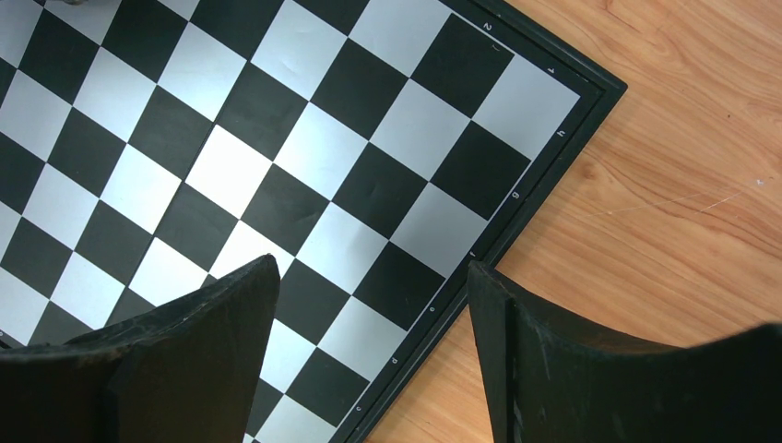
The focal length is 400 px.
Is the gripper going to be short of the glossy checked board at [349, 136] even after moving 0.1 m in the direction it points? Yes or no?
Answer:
No.
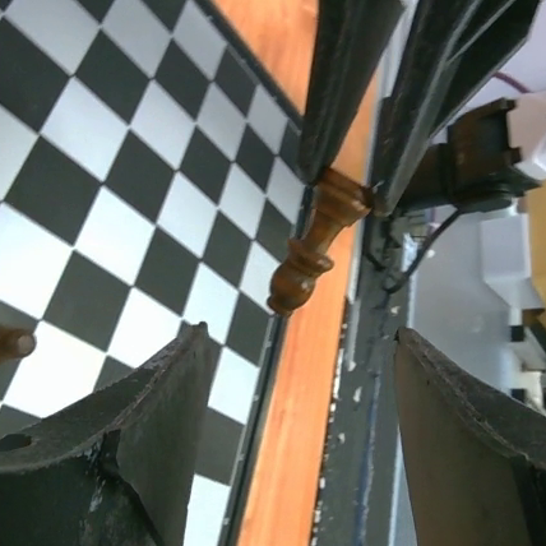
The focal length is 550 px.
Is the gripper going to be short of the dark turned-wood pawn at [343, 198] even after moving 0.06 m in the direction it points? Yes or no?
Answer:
No.
